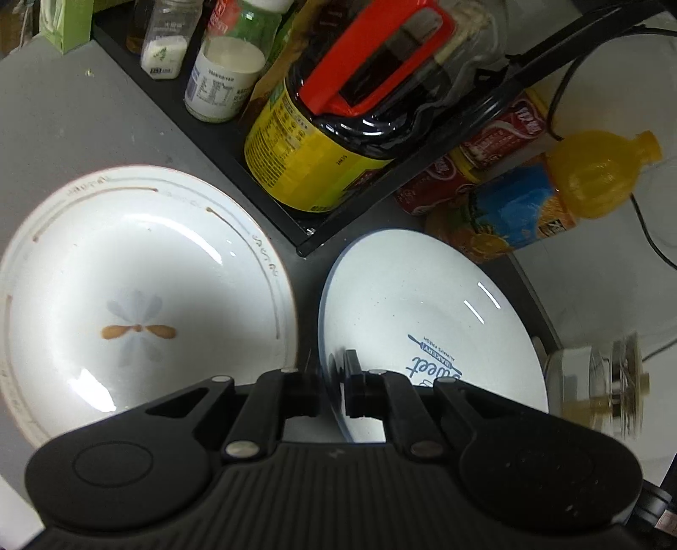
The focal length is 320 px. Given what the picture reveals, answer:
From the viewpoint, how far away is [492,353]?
21.9 centimetres

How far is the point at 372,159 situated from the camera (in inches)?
7.26

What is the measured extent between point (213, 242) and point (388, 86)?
14.7 cm

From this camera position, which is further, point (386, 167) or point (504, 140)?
point (504, 140)

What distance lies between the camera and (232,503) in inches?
1.68

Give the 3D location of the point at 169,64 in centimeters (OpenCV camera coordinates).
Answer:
(-14.3, -19.1, 20.1)

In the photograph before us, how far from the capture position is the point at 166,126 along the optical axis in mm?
216

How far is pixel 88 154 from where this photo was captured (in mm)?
174

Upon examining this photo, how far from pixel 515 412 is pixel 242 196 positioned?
0.23 m

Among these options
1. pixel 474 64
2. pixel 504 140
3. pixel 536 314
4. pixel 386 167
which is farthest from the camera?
pixel 536 314

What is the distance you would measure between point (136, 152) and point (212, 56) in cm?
9.5

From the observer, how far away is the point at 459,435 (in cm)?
6.9

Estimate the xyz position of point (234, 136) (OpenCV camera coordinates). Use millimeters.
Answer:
(-82, -121, 234)

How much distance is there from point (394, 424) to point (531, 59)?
0.612 feet

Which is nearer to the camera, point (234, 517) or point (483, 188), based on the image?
point (234, 517)

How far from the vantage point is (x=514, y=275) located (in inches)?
15.13

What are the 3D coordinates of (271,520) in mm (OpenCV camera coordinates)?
(-10, 39, 40)

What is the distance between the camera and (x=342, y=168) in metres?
0.19

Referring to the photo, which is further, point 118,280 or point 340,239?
point 340,239

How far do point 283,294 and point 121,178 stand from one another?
0.13 metres

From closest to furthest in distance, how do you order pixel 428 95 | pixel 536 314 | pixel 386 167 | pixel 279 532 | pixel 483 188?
pixel 279 532
pixel 428 95
pixel 386 167
pixel 483 188
pixel 536 314

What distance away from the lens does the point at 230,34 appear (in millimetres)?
171
